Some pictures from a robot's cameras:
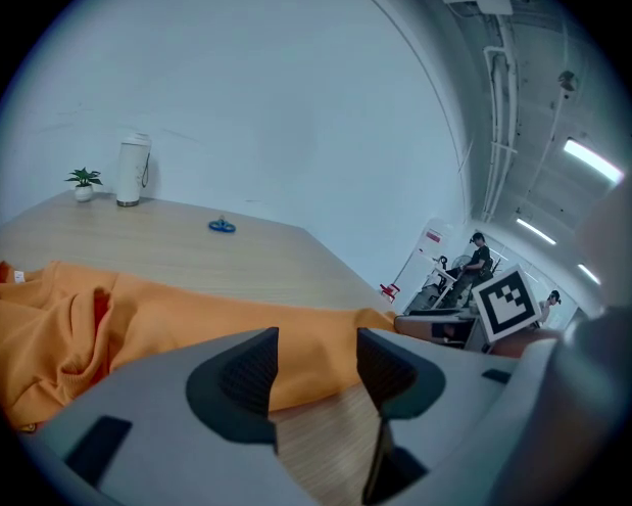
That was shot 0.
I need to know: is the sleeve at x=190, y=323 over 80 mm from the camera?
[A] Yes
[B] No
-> A
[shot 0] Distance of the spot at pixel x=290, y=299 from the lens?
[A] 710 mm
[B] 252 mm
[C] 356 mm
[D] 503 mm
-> B
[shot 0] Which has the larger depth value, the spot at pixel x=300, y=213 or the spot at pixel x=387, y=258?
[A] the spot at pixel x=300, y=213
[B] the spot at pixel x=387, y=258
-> B
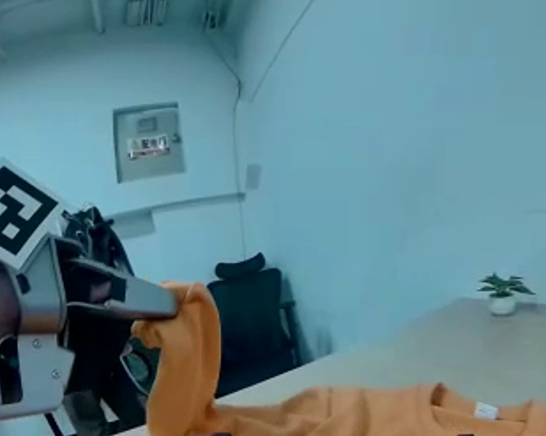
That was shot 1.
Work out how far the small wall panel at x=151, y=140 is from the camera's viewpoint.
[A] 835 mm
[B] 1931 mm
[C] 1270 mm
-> B
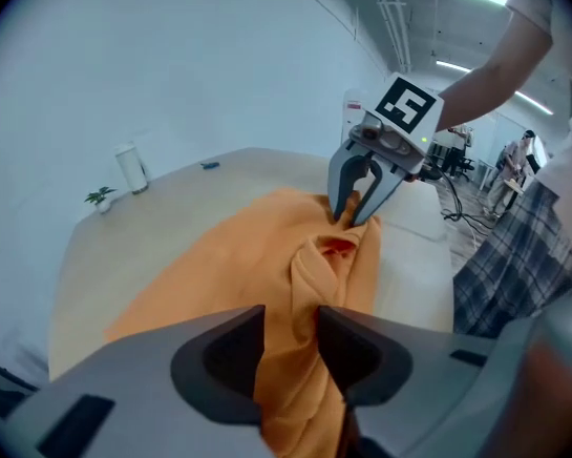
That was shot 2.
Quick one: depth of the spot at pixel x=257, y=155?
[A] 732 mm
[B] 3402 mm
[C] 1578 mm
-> A
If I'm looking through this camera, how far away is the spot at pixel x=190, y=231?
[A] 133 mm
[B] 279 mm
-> B
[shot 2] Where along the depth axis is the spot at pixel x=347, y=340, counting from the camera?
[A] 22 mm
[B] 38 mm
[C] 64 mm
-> C
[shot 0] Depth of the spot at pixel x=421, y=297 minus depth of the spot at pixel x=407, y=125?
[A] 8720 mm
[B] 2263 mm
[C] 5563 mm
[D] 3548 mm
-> B
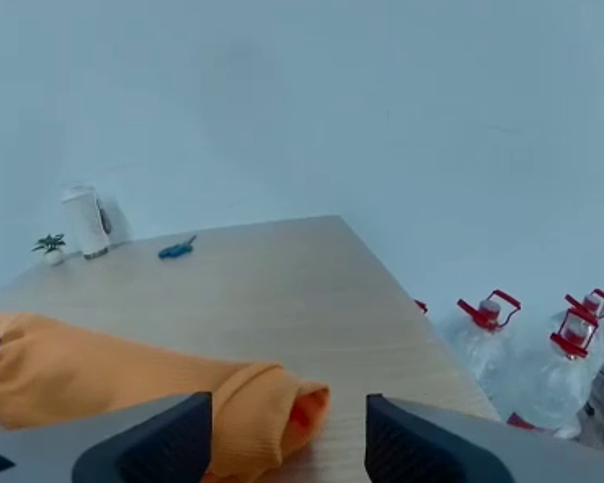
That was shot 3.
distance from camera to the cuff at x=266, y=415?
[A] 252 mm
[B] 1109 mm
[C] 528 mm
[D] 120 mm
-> D
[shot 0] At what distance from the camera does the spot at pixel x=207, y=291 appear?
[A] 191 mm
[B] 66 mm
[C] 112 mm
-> A
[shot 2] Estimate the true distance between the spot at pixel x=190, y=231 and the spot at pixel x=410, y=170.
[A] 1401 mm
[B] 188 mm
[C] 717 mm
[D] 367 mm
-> D
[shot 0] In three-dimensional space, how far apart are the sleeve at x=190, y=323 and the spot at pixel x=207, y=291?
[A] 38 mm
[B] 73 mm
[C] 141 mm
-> B
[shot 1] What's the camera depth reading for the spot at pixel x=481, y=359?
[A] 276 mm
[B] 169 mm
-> A
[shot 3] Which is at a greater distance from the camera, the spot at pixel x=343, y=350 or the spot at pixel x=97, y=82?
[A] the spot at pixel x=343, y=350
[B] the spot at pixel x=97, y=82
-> B
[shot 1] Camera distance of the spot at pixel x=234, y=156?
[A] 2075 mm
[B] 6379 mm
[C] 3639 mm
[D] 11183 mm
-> A
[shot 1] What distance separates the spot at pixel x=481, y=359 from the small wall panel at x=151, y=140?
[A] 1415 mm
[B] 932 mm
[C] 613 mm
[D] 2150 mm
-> D
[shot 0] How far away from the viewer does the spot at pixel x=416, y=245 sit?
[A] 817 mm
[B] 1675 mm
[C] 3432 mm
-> B
